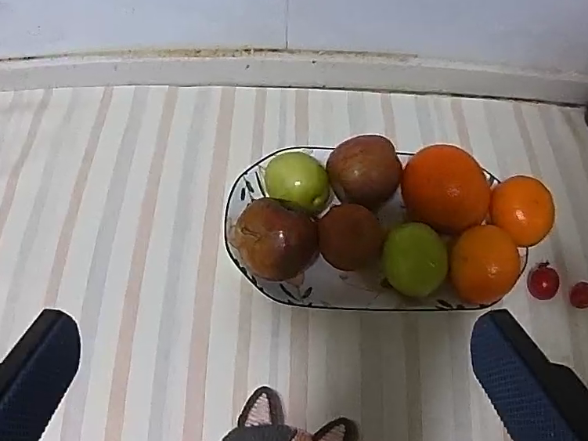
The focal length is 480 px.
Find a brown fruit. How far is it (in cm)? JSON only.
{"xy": [349, 233], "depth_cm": 36.9}
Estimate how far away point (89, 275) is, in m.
0.403
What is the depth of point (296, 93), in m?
0.526
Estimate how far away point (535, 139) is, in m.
0.495
